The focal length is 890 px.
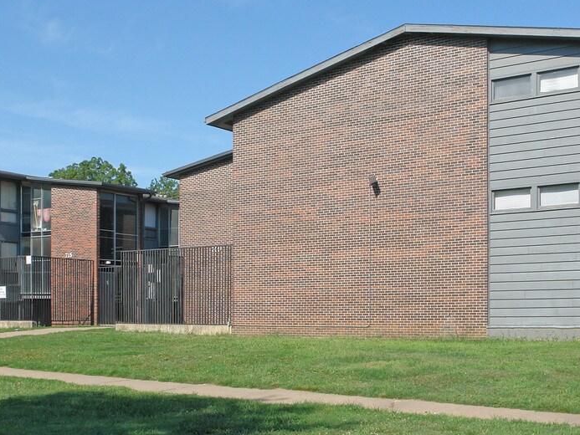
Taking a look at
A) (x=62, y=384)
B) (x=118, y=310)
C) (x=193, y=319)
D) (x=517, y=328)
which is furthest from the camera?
(x=118, y=310)

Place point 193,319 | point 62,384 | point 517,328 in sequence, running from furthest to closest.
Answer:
1. point 193,319
2. point 517,328
3. point 62,384

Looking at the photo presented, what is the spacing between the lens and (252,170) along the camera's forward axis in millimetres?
24219

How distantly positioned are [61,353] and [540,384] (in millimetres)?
9984

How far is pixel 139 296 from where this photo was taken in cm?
2701

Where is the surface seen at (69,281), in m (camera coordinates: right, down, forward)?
(-7.78, 2.26, 31.38)

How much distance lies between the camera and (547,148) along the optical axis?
1963 cm

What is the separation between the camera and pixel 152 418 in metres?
10.0

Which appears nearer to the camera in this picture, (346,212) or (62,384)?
(62,384)

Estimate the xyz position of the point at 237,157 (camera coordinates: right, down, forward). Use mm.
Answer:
(-1465, -1660, 24589)

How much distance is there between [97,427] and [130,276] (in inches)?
724

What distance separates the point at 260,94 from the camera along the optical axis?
23719 mm

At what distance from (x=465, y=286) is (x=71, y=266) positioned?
52.5 feet

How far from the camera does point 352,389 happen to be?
1251cm

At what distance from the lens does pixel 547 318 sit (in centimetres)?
1960

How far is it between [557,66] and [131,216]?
63.8 ft

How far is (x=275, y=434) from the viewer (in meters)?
8.93

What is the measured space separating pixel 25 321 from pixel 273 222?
11324 mm

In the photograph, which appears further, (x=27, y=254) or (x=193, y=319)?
(x=27, y=254)

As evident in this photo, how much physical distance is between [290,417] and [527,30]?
12.5 m

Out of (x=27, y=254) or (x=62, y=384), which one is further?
(x=27, y=254)

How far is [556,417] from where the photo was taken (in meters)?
10.3

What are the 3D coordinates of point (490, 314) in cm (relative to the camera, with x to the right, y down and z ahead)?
(451, 219, 2020)
